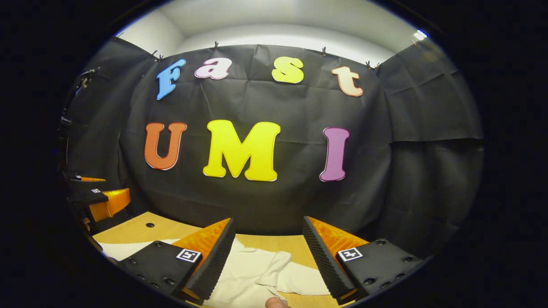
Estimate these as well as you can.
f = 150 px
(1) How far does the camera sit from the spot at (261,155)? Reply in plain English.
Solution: In this image, the depth of the spot at (261,155) is roughly 71.1 cm.
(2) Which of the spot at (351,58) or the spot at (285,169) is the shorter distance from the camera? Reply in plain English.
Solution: From the camera's viewpoint, the closer of the spot at (351,58) and the spot at (285,169) is the spot at (285,169).
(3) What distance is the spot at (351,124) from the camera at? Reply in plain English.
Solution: The spot at (351,124) is at a depth of 76.2 cm.
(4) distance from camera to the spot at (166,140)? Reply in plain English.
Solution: The camera is separated from the spot at (166,140) by 66.0 cm.
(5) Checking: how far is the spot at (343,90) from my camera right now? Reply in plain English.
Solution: The spot at (343,90) lies at roughly 78.0 cm from the camera.
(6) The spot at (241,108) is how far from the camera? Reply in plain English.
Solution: The camera sees the spot at (241,108) at a depth of 71.7 cm.
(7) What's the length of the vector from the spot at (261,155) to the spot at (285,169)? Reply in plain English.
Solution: distance from the spot at (261,155) to the spot at (285,169) is roughly 14.2 cm
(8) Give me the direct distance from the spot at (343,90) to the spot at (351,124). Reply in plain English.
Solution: Measured in 3D, the distance from the spot at (343,90) to the spot at (351,124) is 27.6 cm.
